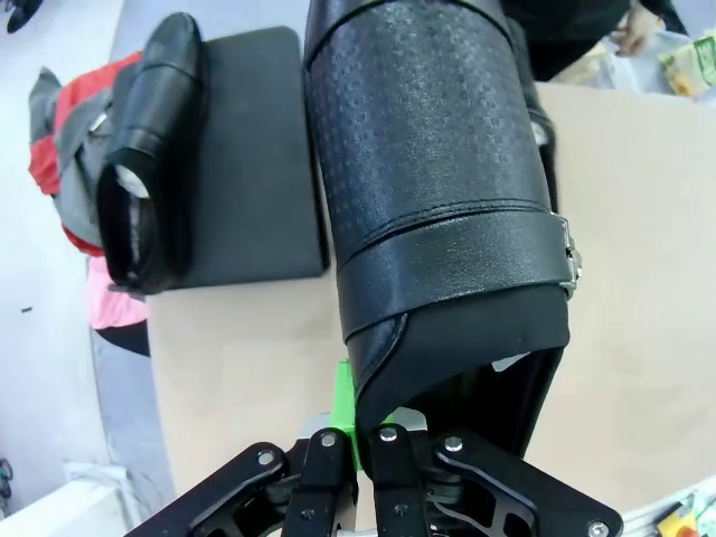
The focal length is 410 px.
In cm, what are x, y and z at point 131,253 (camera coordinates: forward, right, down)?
(35.2, -22.2, -2.1)

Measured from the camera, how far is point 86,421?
4.718 feet

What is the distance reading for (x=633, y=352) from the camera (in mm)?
433

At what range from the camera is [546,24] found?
0.495m

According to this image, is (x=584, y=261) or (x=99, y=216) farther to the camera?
(x=584, y=261)

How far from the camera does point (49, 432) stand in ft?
4.747

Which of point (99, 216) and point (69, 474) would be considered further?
point (69, 474)

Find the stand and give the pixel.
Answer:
(252, 157)

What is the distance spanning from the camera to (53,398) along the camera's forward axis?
1.457 m

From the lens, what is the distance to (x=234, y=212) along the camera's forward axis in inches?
15.17

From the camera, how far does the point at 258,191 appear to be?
38.0 cm

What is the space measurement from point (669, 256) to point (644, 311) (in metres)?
0.087

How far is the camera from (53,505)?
3.610ft

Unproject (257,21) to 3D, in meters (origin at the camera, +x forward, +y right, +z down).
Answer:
(1.462, -0.437, -1.079)

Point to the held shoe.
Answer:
(436, 201)

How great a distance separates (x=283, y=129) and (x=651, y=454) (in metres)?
0.620

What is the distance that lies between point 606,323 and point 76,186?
2.841ft

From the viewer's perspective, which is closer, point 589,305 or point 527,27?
point 589,305

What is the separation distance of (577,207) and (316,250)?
32.0cm
